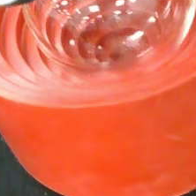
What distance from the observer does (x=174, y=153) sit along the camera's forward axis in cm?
14.2

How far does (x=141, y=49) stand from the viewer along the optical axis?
156 millimetres

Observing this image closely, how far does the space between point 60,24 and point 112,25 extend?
0.58 inches

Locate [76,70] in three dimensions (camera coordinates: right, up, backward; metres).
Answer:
(-0.006, 0.008, -0.155)

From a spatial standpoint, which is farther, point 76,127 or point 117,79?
point 117,79

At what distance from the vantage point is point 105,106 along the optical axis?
4.83 inches

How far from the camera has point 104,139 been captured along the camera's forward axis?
0.133m

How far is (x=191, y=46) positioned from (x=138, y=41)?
0.61 inches

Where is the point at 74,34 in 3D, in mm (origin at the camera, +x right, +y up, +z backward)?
(-7, 18, -155)

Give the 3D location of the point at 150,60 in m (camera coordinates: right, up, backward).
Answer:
(0.015, 0.010, -0.153)

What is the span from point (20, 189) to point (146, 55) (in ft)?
0.194

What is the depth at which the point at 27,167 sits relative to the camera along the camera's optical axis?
16.8cm

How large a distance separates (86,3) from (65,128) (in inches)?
1.66

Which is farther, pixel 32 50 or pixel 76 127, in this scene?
pixel 32 50

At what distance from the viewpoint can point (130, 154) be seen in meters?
0.138

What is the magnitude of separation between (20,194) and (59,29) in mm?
55

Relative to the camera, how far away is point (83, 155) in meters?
0.140

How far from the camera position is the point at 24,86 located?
13.9 centimetres

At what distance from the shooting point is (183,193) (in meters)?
0.157

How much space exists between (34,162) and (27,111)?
0.031 meters

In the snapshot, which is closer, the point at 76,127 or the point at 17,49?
the point at 76,127
